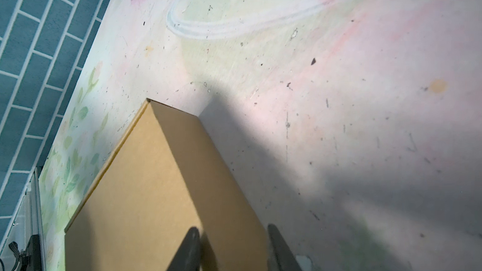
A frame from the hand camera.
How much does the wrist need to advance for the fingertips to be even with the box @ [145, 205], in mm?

The remaining forward travel before the fingers are even with the box @ [145, 205] is 27 mm.

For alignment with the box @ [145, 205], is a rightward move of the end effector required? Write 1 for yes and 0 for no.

0

